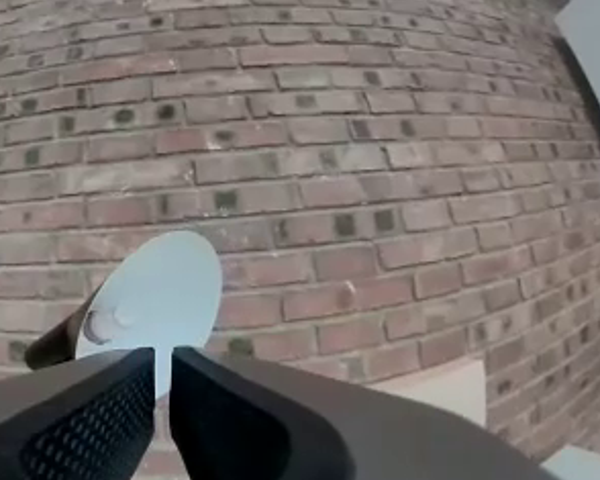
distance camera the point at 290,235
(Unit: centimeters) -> 52.1 cm
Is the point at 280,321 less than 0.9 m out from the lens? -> Yes
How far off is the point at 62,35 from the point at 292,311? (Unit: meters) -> 0.714 m
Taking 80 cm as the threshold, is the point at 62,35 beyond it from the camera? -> No
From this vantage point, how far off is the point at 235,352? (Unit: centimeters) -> 46.6 cm
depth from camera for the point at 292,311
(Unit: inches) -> 19.9 in
